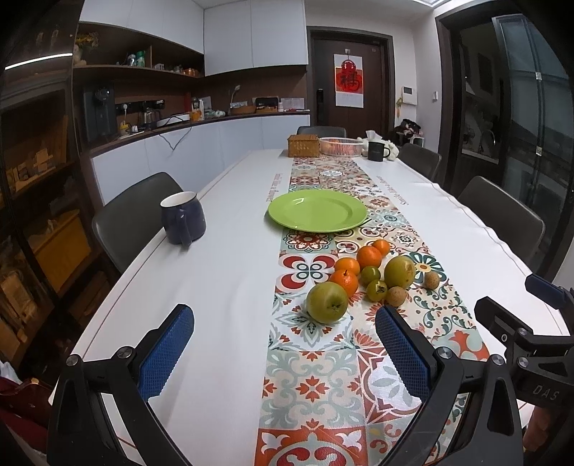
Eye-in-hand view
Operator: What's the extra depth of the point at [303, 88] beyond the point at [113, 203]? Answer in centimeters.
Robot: 148.0
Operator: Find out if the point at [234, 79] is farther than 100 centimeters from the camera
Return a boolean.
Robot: true
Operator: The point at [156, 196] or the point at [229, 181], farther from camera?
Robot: point at [229, 181]
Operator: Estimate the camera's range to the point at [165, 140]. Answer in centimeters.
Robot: 109.9
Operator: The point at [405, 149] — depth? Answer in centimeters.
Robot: 100.5
